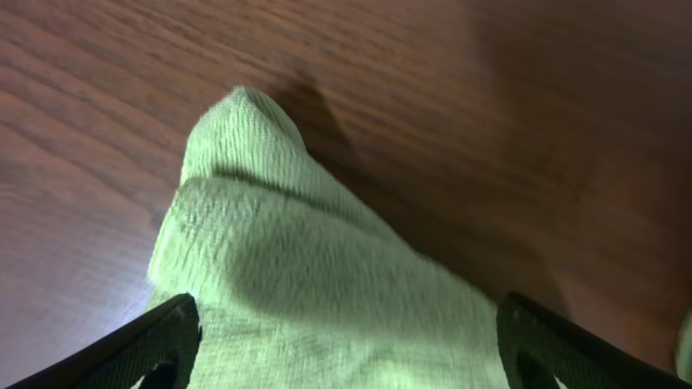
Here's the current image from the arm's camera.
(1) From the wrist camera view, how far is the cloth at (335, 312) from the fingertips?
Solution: about 0.04 m
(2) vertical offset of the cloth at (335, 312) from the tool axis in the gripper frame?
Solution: 0.02 m down
